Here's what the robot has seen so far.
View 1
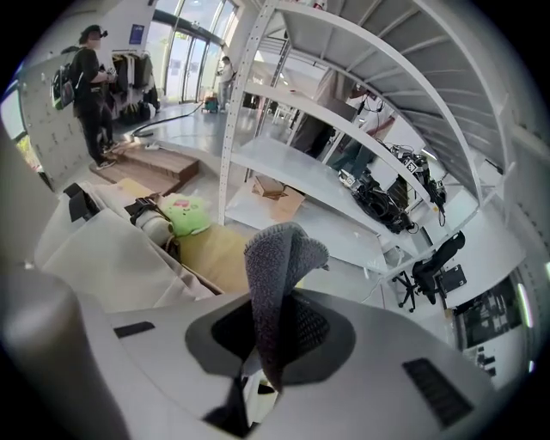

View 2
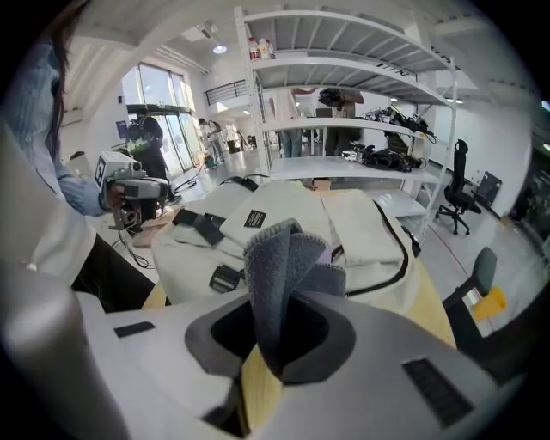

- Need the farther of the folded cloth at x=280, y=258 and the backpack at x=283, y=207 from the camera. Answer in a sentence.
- That would be the backpack.
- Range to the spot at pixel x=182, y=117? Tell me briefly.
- 3683 millimeters, roughly.
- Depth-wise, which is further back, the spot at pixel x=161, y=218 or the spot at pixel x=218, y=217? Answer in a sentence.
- The spot at pixel x=161, y=218 is farther.
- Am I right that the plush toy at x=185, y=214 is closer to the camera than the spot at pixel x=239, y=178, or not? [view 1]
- yep
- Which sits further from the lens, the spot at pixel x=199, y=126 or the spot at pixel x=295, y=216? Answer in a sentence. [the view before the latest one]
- The spot at pixel x=199, y=126 lies farther out.
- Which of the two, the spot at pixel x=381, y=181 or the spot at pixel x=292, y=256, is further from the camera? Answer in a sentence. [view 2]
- The spot at pixel x=381, y=181, it's more distant.
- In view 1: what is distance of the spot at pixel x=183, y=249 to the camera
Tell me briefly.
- Close to 207 millimeters.
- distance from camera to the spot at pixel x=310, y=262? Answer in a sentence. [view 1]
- I'd estimate 85 millimeters.
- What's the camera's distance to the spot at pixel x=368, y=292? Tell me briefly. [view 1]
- Around 1168 millimeters.
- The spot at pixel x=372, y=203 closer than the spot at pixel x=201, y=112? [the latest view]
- yep
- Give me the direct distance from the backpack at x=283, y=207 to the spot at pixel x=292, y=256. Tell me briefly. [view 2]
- About 184 millimeters apart.
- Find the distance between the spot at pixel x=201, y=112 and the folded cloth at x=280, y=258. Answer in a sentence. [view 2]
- My estimate is 7416 millimeters.
